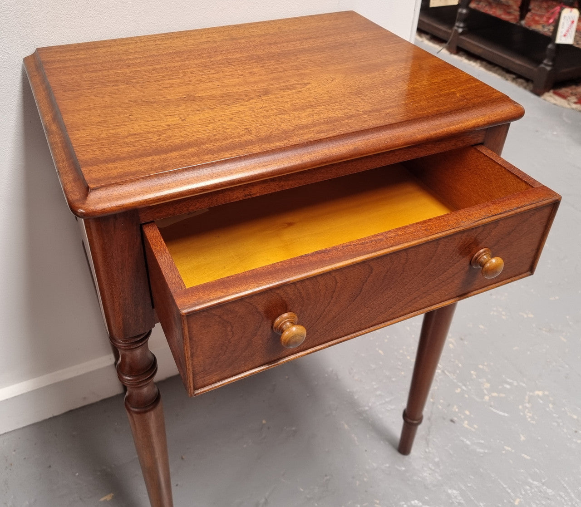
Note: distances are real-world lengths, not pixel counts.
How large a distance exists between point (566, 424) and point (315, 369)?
473 millimetres

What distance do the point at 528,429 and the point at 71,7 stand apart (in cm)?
100

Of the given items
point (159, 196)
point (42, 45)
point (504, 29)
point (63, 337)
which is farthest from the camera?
point (504, 29)

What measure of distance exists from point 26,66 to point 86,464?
25.4 inches

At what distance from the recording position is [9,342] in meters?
0.94

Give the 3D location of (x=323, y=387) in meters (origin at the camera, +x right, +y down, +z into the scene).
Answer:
(0.06, 0.26, 1.10)

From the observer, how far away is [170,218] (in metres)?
0.65

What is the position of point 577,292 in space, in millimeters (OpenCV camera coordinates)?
(670, 91, 1324)

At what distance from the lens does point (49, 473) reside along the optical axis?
946 millimetres

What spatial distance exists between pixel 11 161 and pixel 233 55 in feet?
1.11

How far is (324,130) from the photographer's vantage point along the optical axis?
1.88 feet

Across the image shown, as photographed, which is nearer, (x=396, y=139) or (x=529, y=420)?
(x=396, y=139)

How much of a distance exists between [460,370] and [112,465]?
0.68 metres

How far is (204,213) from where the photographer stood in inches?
26.4

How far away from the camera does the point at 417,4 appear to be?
0.97 m

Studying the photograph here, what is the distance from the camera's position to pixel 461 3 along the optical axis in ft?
7.89

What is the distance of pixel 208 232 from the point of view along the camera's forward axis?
641 millimetres

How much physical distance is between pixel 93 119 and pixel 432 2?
78cm

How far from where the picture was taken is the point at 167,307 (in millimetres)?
500

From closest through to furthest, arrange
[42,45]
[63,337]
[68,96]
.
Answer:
[68,96] < [42,45] < [63,337]

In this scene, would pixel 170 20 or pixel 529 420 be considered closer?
pixel 170 20

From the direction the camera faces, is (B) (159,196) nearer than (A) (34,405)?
Yes

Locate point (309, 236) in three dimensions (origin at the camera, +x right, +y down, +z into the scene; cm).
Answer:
(2, -2, 64)
